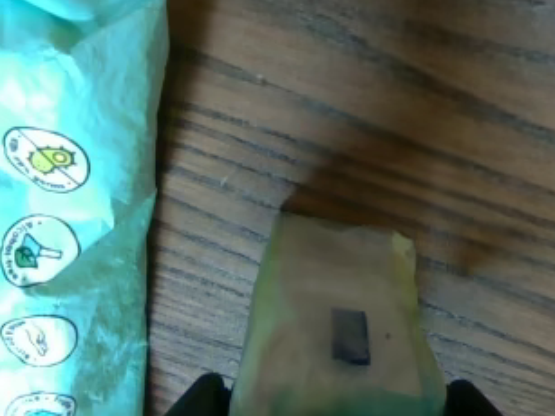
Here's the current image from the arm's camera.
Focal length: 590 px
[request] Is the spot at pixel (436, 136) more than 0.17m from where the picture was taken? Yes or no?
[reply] No.
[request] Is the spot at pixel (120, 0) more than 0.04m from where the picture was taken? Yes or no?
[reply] Yes.
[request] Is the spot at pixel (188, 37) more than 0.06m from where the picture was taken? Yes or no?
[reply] Yes.
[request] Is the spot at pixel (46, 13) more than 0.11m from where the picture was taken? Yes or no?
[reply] No.
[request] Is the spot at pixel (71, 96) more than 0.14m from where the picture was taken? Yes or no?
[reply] No.
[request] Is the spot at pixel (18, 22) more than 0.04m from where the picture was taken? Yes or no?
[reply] Yes.
